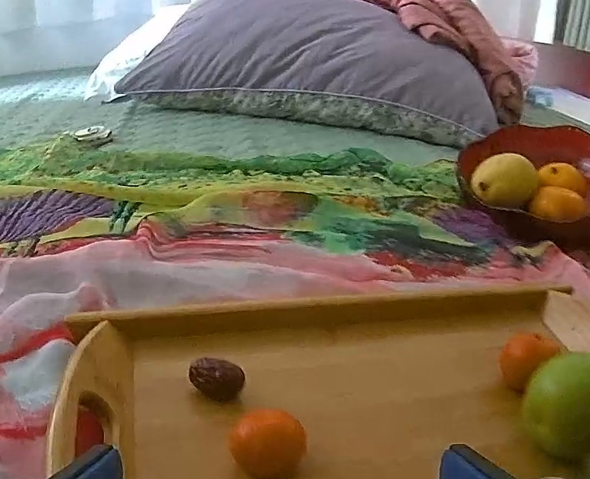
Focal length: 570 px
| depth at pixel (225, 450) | 10.6 inches |
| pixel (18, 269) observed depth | 15.7 inches |
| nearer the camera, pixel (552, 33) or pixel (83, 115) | Pixel (83, 115) |
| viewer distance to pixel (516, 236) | 21.8 inches |
